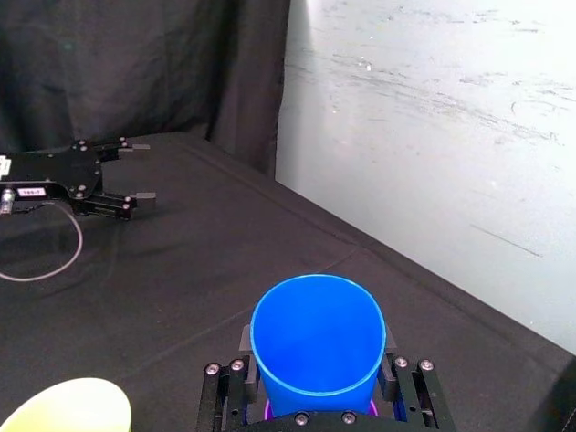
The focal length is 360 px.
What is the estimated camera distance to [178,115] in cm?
83.3

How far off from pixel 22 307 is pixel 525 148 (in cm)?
69.7

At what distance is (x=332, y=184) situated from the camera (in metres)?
0.928

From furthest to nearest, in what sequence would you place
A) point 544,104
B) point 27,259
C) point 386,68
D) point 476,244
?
point 386,68 → point 476,244 → point 544,104 → point 27,259

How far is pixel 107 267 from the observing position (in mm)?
421

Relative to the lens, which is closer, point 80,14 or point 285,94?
point 80,14

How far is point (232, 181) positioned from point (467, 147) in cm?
42.0

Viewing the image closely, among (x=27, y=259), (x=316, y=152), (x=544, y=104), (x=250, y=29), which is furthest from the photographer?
(x=316, y=152)

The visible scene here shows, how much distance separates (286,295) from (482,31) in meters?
0.599

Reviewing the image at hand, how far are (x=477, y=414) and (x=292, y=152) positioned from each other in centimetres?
82.9

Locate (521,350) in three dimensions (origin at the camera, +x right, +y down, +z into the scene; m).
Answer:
(0.232, 0.134, 0.348)

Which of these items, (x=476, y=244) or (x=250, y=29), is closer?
(x=476, y=244)

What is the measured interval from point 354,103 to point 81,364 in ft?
2.324

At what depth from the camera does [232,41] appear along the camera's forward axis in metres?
0.804

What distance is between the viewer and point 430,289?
1.374ft

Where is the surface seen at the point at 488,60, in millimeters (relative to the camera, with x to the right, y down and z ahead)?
(320, -248, 568)

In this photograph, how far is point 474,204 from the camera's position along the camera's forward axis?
0.643m

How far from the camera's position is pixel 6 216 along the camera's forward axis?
0.497 metres

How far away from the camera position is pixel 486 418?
0.934 feet

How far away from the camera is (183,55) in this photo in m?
0.765

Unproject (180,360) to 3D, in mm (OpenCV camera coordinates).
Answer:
(-96, 128, 317)

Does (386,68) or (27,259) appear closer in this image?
(27,259)

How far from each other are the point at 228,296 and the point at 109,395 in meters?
0.192
